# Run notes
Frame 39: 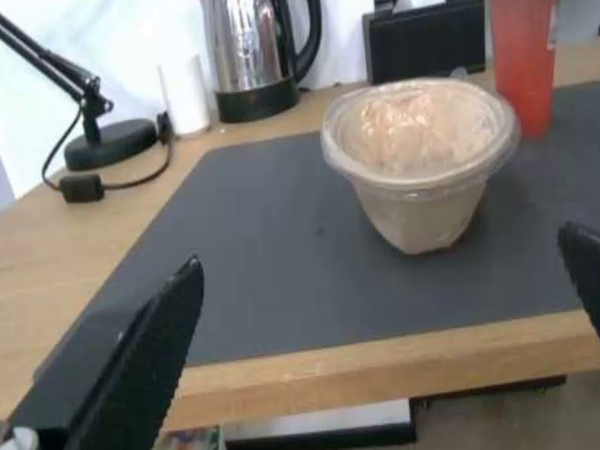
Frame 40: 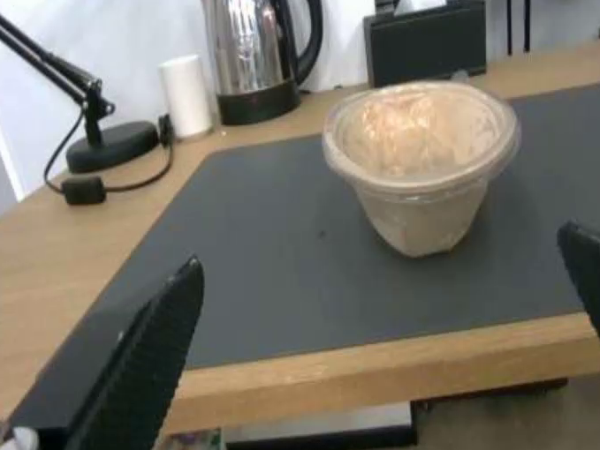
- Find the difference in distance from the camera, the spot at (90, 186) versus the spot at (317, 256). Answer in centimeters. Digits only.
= 21.5
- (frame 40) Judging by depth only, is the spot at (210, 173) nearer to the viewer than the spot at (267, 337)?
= No
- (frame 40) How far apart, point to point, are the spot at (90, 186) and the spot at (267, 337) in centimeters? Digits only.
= 38.2
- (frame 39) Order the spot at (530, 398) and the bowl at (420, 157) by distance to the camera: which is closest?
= bowl at (420, 157)
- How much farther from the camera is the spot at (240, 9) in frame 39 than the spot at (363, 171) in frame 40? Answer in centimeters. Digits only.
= 40.9
